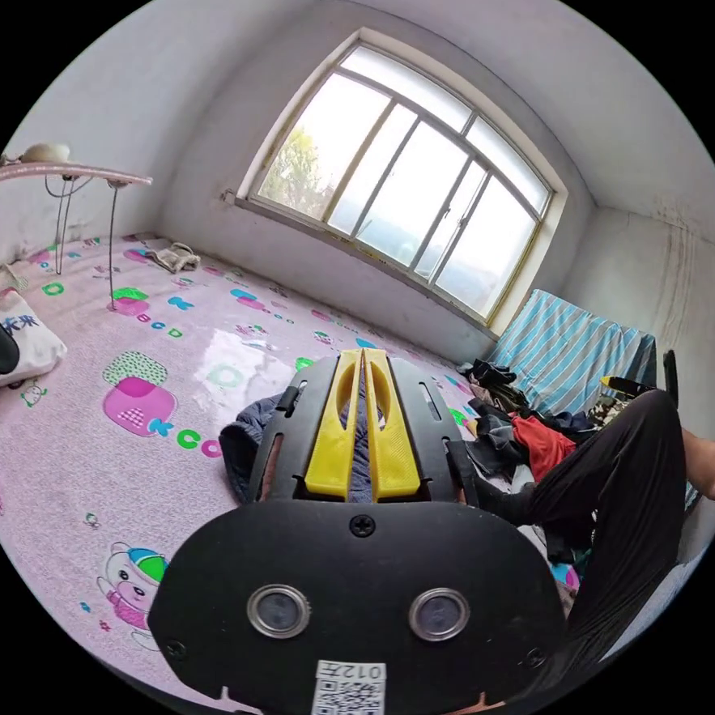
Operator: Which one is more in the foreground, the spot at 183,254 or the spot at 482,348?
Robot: the spot at 183,254
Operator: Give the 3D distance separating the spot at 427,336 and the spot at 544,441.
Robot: about 1.56 m
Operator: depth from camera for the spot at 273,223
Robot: about 1.54 m
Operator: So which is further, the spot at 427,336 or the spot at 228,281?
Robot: the spot at 427,336
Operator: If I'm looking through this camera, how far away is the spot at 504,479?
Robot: about 0.76 m
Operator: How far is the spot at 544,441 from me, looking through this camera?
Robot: about 0.76 m
